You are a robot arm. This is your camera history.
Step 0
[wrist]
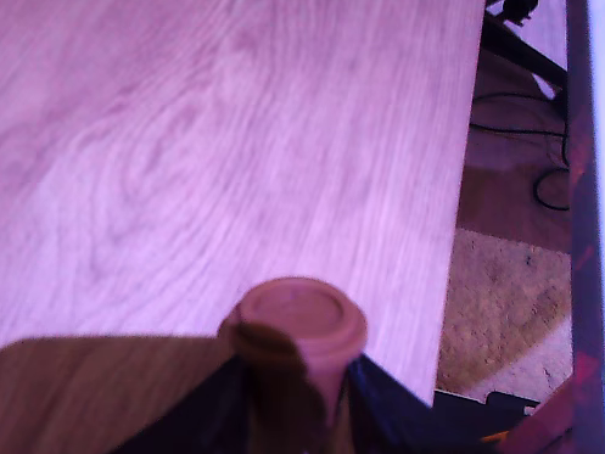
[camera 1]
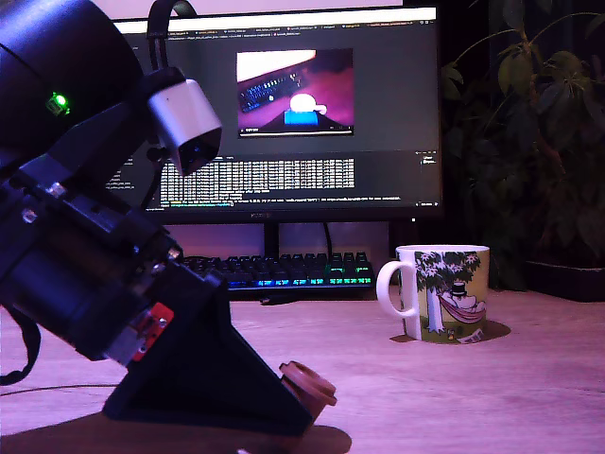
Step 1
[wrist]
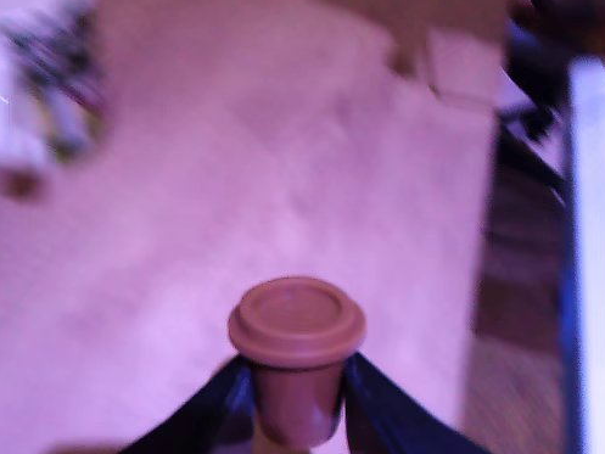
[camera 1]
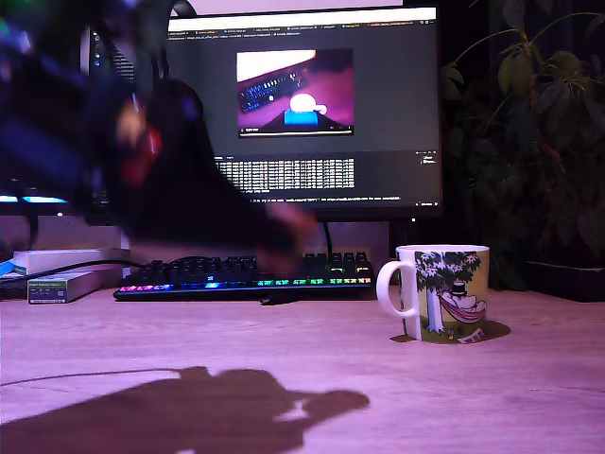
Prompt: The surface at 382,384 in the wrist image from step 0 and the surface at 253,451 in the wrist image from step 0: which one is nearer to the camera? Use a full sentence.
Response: Between the surface at 382,384 in the wrist image from step 0 and the surface at 253,451 in the wrist image from step 0, the one more in the foreground is the surface at 382,384 in the wrist image from step 0.

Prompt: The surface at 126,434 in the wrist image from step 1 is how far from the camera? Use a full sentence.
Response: The surface at 126,434 in the wrist image from step 1 is at a depth of 22.3 cm.

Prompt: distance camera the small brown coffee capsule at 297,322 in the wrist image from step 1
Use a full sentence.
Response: The small brown coffee capsule at 297,322 in the wrist image from step 1 appears at a camera distance of 11.7 cm.

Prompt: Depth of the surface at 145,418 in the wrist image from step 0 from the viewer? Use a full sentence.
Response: The camera is separated from the surface at 145,418 in the wrist image from step 0 by 14.2 cm.

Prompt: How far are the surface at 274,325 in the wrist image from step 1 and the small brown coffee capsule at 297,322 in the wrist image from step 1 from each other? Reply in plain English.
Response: Straight-line distance, the surface at 274,325 in the wrist image from step 1 to the small brown coffee capsule at 297,322 in the wrist image from step 1: 0.5 cm.

